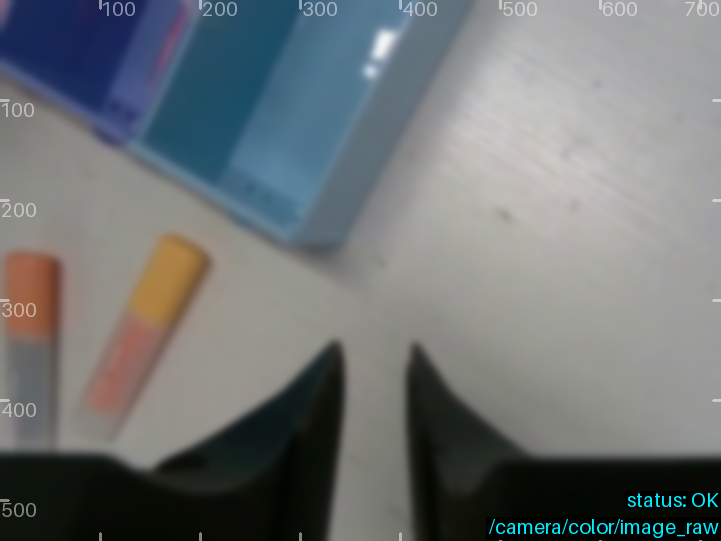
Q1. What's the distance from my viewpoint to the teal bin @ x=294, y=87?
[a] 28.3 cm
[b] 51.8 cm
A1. a

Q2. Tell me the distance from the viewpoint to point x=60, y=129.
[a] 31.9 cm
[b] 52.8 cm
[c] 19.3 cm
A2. a

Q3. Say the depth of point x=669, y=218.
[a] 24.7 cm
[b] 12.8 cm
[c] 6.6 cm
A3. a

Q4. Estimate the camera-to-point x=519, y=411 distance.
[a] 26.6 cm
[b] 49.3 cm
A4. a

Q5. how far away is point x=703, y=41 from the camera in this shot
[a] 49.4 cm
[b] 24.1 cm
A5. b

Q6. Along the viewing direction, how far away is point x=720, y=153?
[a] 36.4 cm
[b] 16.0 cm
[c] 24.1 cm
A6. c

